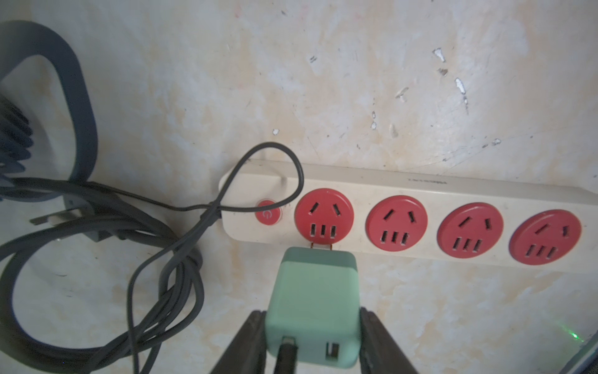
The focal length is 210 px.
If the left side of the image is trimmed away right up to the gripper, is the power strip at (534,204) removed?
no

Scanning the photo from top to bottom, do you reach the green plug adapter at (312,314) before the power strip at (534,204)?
no

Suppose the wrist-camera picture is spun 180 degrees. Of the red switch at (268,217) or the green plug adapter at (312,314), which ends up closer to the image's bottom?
the red switch

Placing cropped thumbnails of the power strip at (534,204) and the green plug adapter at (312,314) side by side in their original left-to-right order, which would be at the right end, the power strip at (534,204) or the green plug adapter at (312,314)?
the power strip

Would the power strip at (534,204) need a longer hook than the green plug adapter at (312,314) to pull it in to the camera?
yes

